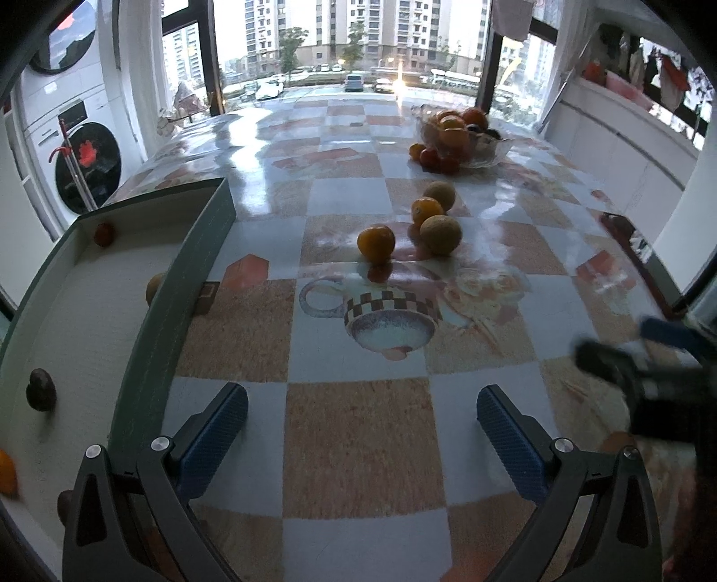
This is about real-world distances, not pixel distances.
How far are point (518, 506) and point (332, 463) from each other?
0.288 ft

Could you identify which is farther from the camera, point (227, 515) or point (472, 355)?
point (472, 355)

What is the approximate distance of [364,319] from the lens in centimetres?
14.6

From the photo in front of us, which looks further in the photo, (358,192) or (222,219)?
(358,192)

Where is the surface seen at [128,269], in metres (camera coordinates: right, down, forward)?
(-0.187, -0.030, 0.163)

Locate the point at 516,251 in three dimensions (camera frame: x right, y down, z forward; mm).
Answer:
(119, -41, 185)

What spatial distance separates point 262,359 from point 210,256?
84 mm

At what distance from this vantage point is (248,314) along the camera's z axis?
0.477 feet

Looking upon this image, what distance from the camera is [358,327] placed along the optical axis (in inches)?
5.61

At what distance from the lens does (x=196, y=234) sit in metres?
0.140

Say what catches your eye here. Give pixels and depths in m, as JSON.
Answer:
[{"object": "yellow-green fruit", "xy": [440, 234], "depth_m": 0.164}, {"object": "green-sided tray", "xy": [196, 277], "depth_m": 0.145}, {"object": "table", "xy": [358, 430], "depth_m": 0.111}, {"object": "orange", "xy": [377, 241], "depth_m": 0.161}]

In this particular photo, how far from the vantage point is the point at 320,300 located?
0.500ft

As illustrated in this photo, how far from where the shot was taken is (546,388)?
0.120 meters

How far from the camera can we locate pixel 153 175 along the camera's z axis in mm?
280

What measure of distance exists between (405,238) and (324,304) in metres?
0.078

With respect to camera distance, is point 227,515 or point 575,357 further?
point 575,357

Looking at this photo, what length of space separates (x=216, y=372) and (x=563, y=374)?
189 mm

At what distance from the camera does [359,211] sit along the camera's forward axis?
0.206m
